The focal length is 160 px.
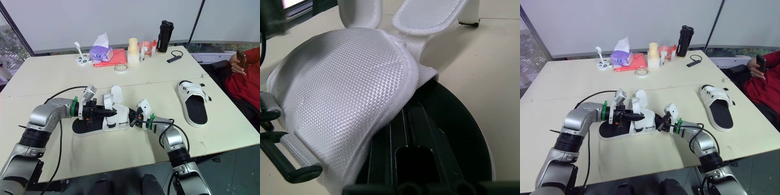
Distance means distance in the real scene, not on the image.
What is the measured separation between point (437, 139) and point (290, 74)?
0.091m

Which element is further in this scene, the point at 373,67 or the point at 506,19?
the point at 506,19

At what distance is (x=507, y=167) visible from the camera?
0.080 m

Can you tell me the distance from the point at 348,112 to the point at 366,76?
0.060ft

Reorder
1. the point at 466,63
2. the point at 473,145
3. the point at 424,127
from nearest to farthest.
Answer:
1. the point at 424,127
2. the point at 473,145
3. the point at 466,63

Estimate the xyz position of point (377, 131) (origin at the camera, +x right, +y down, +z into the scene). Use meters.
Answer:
(-0.006, 0.014, 0.065)

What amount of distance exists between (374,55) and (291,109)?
5.4cm

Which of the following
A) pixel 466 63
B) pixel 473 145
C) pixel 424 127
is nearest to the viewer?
pixel 424 127

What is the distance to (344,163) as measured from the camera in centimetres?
6.5

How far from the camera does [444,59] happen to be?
166 millimetres

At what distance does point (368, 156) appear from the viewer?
65 millimetres

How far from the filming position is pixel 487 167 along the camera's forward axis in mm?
80

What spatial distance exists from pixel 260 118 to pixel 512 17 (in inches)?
9.94

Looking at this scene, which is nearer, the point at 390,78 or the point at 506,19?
the point at 390,78

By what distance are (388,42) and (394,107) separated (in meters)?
0.041

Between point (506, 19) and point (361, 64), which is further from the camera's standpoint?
point (506, 19)

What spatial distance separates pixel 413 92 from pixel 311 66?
0.061 meters

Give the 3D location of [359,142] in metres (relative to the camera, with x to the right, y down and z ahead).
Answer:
(-0.013, 0.018, 0.064)

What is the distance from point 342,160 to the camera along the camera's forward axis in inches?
2.56

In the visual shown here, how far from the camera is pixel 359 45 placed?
3.43 inches

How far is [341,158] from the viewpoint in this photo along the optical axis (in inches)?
2.57

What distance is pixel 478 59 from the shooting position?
15.1 centimetres

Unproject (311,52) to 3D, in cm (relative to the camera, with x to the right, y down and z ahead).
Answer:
(-4.8, -2.7, 9.5)
